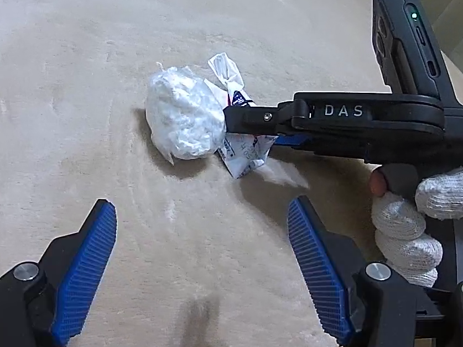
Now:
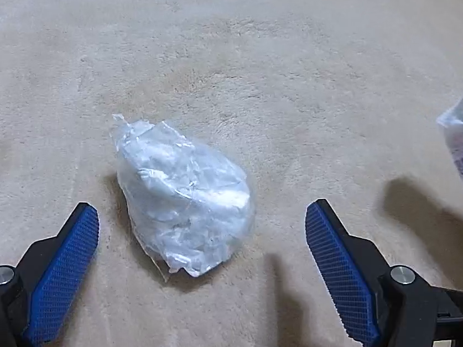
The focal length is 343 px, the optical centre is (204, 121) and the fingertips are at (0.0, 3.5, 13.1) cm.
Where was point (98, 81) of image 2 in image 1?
[120, 58]
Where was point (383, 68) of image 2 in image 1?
[313, 78]
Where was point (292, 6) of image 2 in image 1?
[253, 29]
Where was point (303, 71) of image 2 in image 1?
[254, 72]
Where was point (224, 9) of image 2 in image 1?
[204, 25]
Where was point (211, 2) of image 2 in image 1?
[194, 19]
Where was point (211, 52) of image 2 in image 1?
[193, 51]
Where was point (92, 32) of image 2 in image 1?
[114, 26]
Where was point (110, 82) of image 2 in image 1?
[128, 60]
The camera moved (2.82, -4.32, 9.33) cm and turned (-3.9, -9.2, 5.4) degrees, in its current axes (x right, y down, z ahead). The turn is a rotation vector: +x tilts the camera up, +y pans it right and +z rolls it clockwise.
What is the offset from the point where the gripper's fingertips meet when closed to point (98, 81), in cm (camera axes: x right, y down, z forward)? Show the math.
In image 1: (120, 58)
Lens distortion: small
Corrected for the turn = (120, 58) rotated by (3.9, 9.2, -5.4) degrees = (169, 41)
Disparity in x = 169 − 98 = 71 px
Pixels from centre = 169 − 204 = -35 px
Depth = (focal length × move right − pixels from centre × move ahead) ÷ disparity = (343 × 2.82 − (-35) × 9.33) ÷ 71 = (967.26 − (-326.55)) ÷ 71 = 1293.81 ÷ 71 = 18.2 cm
Right of the camera ≈ -5.9 cm
Down from the camera ≈ -2.2 cm
From the fingertips = (right, down, depth) − fingertips = (-5.9, -2.2, 18.2) − (0.0, 3.5, 13.1) = (-5.9, -5.7, 5.1) cm
Would the fingertips close on that exact spot? no
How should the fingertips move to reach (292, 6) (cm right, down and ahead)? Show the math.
In image 1: (253, 29)
Lens distortion: too large to triangulate
Depth ≈ 27.1 cm
Right of the camera ≈ 7.4 cm
Down from the camera ≈ -9.7 cm
From the fingertips = (right, down, depth) − fingertips = (7.4, -9.7, 27.1) − (0.0, 3.5, 13.1) = (7.4, -13.2, 14.0) cm
Would the fingertips close on that exact spot? no
